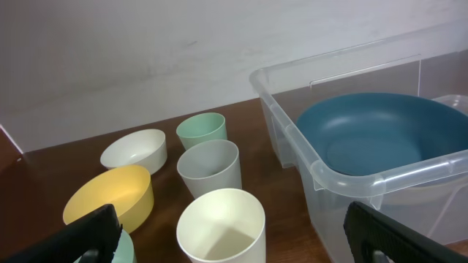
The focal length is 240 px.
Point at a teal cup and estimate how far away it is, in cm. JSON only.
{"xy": [202, 128], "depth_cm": 39.9}
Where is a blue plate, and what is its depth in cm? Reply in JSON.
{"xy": [373, 132], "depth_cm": 35.9}
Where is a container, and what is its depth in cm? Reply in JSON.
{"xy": [412, 63], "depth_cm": 39.1}
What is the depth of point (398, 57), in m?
0.38
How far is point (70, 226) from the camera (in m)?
0.07
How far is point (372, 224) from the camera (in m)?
0.08
